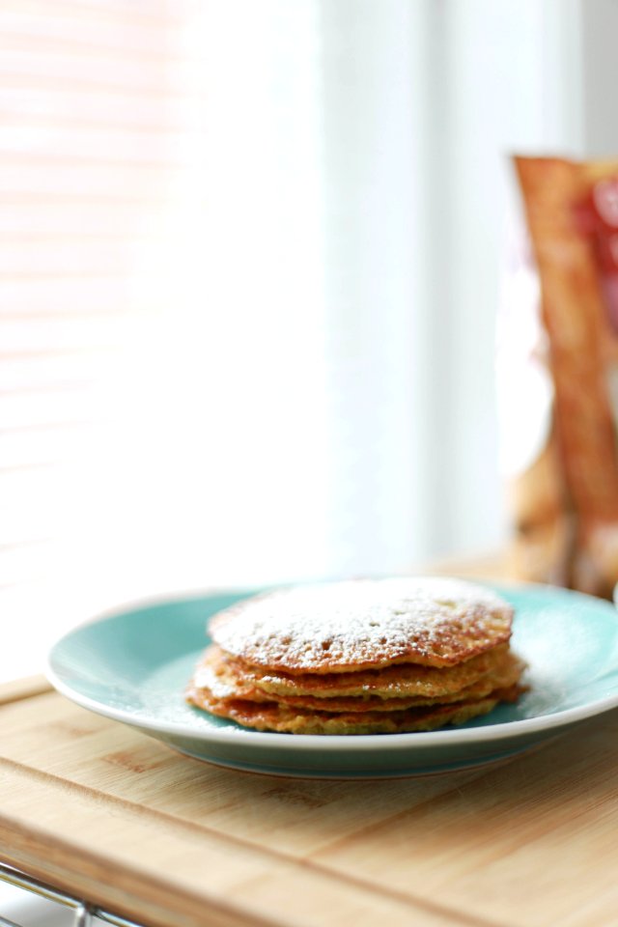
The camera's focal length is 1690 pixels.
How much distance separates the camera from the top pancake @ (363,624)? Answer in a sentence.
Answer: Measured from the camera, the top pancake @ (363,624) is 634 millimetres away.
How far into the scene is the pancake @ (344,720), counting from the camera? Answer in a sentence.
Answer: The camera is separated from the pancake @ (344,720) by 607 millimetres.
From the viewpoint of this shot, is pixel (322,696) under 500 millimetres away? Answer yes or no.
Answer: No.
Kindly provide the distance between the top pancake @ (363,624) and the stack of pancakes @ (360,659). Answer in a sentence.
Answer: The Euclidean distance from the top pancake @ (363,624) to the stack of pancakes @ (360,659) measures 30 millimetres.
So how far away from us is the stack of pancakes in this picture? Answer in a sentence.
Answer: The stack of pancakes sits 605 millimetres from the camera.
Please tell me the depth of pixel (506,701) as seen from the camera. Answer in a sentence.
Answer: From where the picture was taken, pixel (506,701) is about 661 millimetres away.
What is the depth value of pixel (381,641)? Answer in a sentence.
Answer: The depth of pixel (381,641) is 617 millimetres.
How far is pixel (506,701) located from the pancake @ (344,720)? Answer in a sentence.
Answer: In the real scene, pixel (506,701) and the pancake @ (344,720) are separated by 84 millimetres, point to point.
